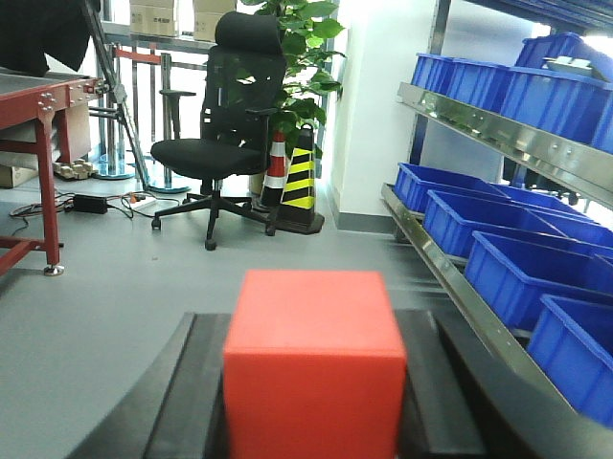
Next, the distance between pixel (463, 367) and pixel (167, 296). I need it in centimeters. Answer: 201.9
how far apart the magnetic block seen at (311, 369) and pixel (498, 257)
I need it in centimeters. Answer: 147.9
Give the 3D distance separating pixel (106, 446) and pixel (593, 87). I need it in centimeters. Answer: 142.8
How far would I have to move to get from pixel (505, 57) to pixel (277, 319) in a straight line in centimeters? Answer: 279.1
